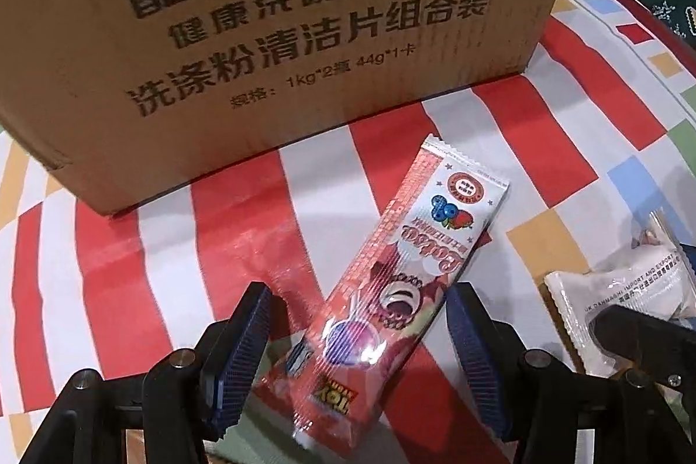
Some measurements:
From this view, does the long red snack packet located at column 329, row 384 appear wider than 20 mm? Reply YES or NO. YES.
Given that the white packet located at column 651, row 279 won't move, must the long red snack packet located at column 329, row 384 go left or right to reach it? Right.
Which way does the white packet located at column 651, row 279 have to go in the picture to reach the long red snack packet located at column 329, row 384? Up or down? Down.
